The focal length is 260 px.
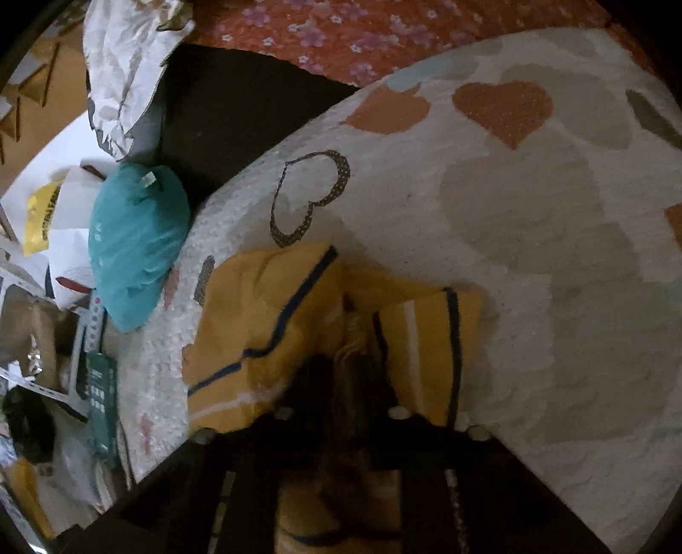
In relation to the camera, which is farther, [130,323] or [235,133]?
[130,323]

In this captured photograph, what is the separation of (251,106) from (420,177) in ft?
0.972

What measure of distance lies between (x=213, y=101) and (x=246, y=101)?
0.055m

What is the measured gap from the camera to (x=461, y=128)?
0.165 meters

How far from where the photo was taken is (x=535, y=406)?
0.100 metres

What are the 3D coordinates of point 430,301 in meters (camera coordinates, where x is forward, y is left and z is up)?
(0.128, -0.047, -0.005)

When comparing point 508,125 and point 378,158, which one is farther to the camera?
point 378,158

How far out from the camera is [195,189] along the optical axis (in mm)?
458

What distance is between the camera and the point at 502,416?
11.0 centimetres

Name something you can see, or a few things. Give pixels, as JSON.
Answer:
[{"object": "green packet", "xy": [100, 401]}, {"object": "yellow garment", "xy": [264, 315]}]

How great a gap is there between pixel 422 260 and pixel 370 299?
0.145 ft

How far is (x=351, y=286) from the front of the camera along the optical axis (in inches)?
6.49

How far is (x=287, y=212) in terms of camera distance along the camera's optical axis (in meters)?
0.263

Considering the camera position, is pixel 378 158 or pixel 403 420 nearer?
pixel 403 420

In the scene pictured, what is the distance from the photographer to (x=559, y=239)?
0.111 metres

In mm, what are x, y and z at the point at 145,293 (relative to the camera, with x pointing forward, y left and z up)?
(438, 396, -3)

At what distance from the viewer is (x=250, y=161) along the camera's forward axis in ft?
1.298

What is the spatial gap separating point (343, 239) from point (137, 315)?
1.741 ft
